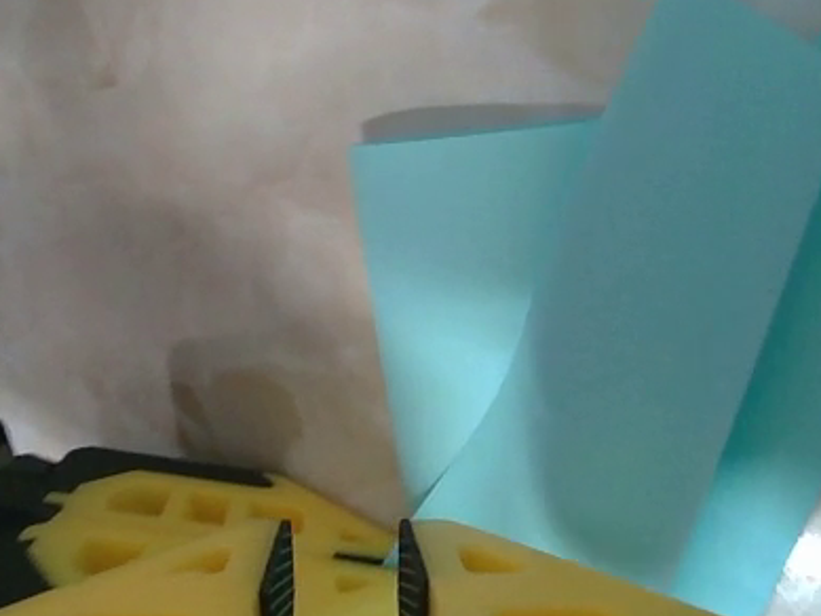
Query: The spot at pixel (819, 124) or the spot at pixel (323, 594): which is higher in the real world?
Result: spot at pixel (323, 594)
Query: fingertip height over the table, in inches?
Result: 1.6
